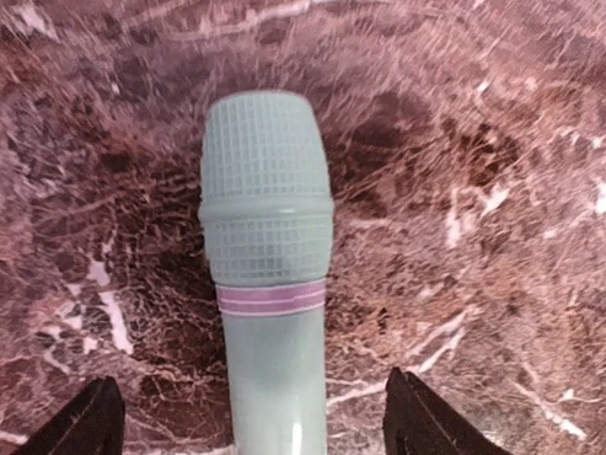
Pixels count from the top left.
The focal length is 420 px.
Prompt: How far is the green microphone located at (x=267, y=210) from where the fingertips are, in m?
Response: 0.05

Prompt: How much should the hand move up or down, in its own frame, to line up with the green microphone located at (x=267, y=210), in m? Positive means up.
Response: 0.03

